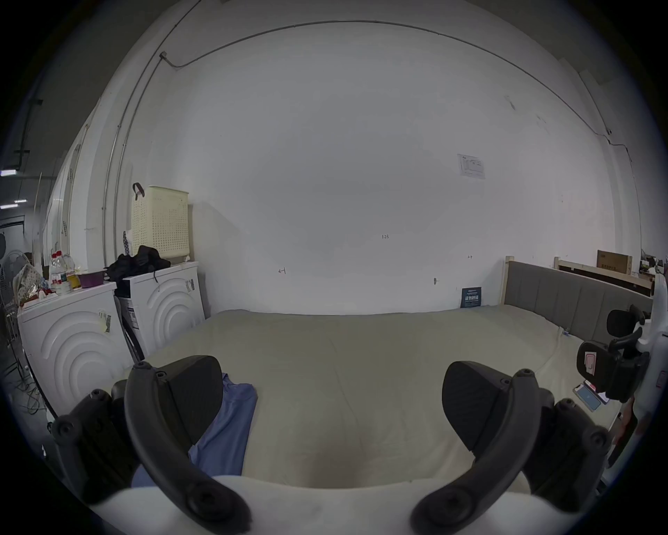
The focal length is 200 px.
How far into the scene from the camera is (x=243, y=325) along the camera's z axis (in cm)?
100.3

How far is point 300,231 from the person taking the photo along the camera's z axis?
1189mm

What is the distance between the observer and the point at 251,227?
120.6 cm

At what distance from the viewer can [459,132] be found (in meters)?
1.019

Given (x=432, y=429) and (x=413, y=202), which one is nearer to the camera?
(x=432, y=429)

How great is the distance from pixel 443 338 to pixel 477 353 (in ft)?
0.652

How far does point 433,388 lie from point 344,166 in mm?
1206

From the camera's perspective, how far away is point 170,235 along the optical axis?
0.967 metres

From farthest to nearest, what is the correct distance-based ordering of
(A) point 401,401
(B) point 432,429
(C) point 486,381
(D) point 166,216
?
1. (D) point 166,216
2. (A) point 401,401
3. (B) point 432,429
4. (C) point 486,381

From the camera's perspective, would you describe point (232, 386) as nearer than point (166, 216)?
Yes

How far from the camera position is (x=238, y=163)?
1.143 m

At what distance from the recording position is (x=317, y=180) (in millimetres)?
1139

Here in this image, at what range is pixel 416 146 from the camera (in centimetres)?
106.7

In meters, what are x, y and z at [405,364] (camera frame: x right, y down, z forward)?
(0.258, 0.350, 0.639)

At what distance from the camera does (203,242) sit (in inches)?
48.82

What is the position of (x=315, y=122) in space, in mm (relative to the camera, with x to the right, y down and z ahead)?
(-124, -966, 1076)

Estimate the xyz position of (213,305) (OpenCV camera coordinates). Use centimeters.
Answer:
(-91.8, 28.5, 129.9)

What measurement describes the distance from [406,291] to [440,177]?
78.7cm

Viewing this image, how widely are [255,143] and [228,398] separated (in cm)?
143.0

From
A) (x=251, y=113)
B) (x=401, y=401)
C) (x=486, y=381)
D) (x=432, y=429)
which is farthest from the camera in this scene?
(x=251, y=113)

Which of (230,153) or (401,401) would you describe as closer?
(401,401)

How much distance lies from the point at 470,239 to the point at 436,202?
1.172 ft

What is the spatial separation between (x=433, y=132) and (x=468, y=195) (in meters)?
0.498
